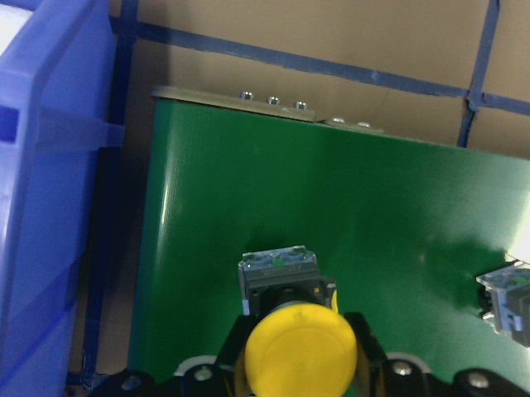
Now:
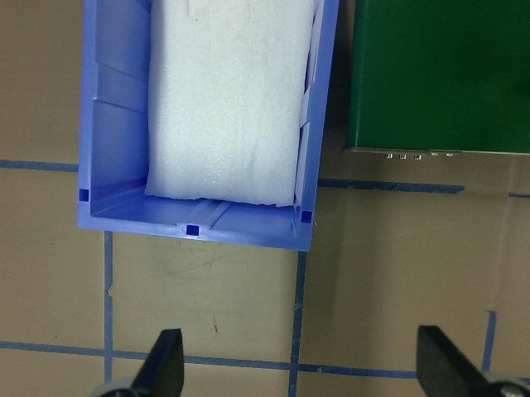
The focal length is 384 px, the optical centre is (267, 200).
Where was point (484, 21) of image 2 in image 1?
[378, 185]
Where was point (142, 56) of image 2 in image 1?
out of view
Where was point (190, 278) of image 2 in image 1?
out of view
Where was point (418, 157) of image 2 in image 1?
hidden
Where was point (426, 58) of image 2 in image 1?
[275, 239]
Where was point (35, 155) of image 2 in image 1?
out of view
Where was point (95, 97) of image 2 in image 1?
out of view
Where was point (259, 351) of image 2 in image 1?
out of view
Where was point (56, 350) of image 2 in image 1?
out of view
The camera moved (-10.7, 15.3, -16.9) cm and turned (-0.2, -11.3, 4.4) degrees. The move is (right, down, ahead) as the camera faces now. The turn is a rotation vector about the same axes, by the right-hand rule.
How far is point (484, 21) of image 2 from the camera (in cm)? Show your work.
In image 1: (378, 185)
Lens distortion: small
With the camera's turn undone = (378, 185) rotated by (0.2, 11.3, -4.4) degrees = (464, 170)
Shift in y = 170 - 21 = 149 px
Pixels from centre = 170 - 200 = -30 px
Depth = (focal length * move down - pixels from centre * move ahead) / shift = (384 * 15.3 - (-30) * (-16.9)) / 149 = (5875.2 - 507) / 149 = 5368.2 / 149 = 36.0 cm
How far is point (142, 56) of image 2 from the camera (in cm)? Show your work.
In image 1: out of view, so can't triangulate
Depth ~ 39.8 cm
